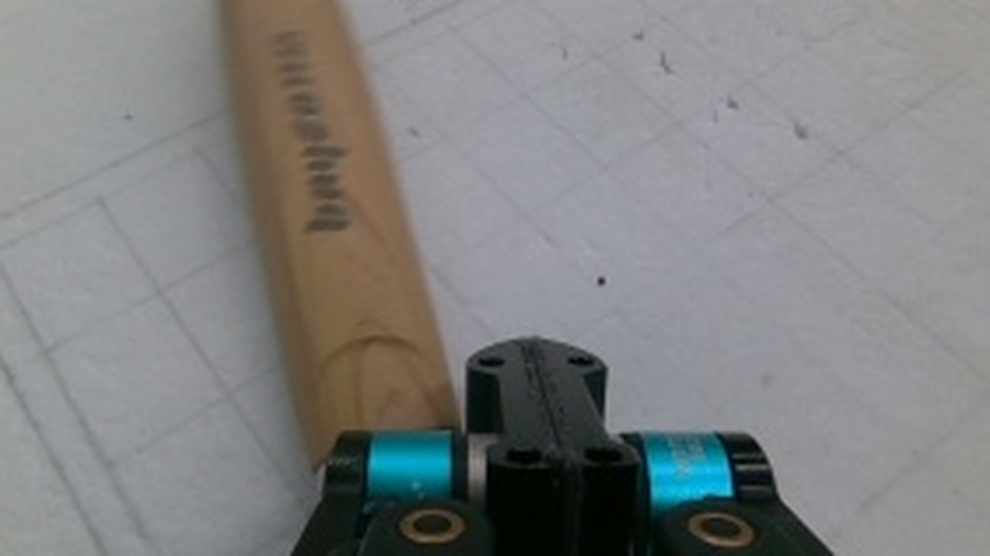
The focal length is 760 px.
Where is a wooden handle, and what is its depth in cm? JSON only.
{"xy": [355, 309], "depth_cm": 9.9}
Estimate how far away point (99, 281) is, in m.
0.132
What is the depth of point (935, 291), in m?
0.133
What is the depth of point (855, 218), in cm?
14.0
